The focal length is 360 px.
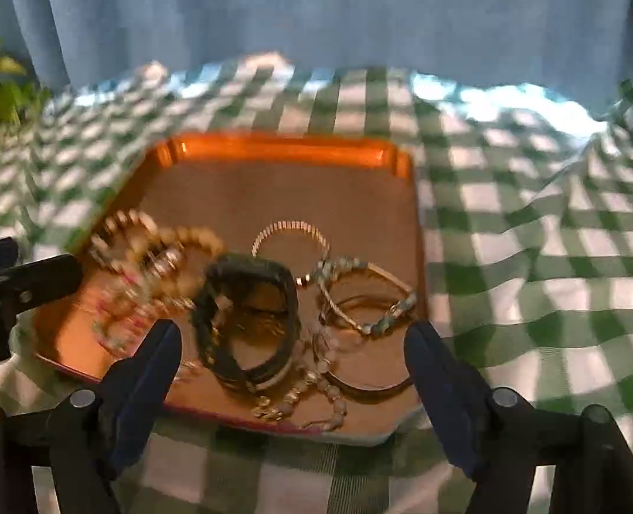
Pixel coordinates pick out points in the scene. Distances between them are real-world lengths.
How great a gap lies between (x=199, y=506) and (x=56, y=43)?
69.9cm

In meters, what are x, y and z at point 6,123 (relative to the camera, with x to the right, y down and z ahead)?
(-0.580, -0.238, 0.453)

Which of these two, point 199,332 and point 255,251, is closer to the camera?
point 199,332

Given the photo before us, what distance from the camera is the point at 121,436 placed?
6.2 cm

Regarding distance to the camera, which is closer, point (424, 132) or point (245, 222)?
point (245, 222)

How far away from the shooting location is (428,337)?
0.10 meters

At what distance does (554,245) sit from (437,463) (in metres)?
0.18

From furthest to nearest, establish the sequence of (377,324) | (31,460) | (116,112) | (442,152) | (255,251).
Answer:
(116,112)
(442,152)
(255,251)
(377,324)
(31,460)

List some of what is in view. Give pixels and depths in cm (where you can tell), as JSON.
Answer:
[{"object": "copper tray", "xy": [281, 181], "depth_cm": 30.4}, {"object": "dark woven bracelet", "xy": [249, 316]}]

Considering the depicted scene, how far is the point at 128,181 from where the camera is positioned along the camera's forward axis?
28.7 cm

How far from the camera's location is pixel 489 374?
0.572 feet

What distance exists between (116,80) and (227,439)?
0.61 m

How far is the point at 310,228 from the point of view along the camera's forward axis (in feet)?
0.86

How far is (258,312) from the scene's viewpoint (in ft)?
0.70

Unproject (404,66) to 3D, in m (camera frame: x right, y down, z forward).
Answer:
(0.114, -0.234, 0.395)

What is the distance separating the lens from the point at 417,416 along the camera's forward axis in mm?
158

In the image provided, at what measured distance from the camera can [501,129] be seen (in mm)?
357

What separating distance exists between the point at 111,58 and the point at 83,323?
0.50 m
